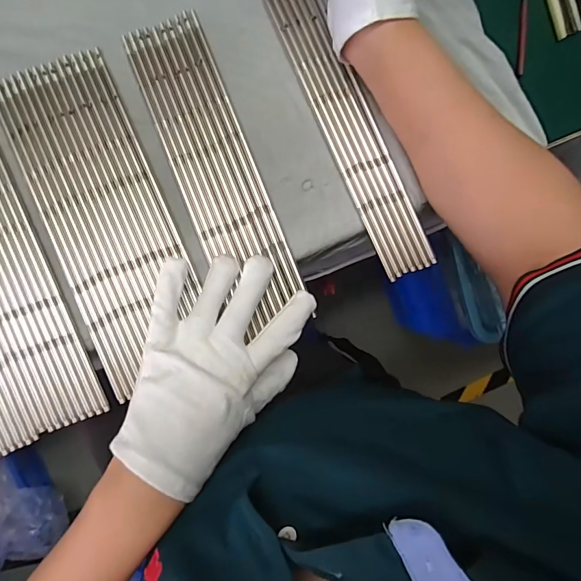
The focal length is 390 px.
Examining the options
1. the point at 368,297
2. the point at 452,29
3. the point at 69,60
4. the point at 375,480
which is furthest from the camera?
the point at 368,297

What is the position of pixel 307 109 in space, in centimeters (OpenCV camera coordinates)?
(1.2, -14.2, 30.2)

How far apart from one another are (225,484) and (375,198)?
0.230m

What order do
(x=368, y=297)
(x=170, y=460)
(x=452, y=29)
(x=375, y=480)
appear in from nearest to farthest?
(x=375, y=480), (x=170, y=460), (x=452, y=29), (x=368, y=297)

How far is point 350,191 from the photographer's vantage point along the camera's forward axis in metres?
0.306

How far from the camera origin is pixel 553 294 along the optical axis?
0.818 ft

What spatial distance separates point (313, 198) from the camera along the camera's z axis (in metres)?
0.307

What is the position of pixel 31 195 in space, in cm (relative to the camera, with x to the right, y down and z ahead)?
(-19.7, -7.2, 28.0)

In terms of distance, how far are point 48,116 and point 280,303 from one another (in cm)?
22.6

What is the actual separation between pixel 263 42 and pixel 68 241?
8.48 inches

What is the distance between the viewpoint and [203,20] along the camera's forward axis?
290 millimetres

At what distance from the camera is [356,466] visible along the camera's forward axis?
219mm

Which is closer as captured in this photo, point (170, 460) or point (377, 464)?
point (377, 464)

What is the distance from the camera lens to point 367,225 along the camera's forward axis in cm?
30.8

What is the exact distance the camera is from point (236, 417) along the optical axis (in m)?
0.266

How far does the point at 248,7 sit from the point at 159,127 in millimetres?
117

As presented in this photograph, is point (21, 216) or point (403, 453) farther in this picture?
point (21, 216)

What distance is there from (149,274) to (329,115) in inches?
7.34

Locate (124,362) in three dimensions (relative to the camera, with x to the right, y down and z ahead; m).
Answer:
(-0.126, 0.054, 0.287)

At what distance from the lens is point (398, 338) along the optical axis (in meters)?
1.054

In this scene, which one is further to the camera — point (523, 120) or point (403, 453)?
point (523, 120)

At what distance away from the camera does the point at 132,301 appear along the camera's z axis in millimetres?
288

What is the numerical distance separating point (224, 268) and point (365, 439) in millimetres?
145
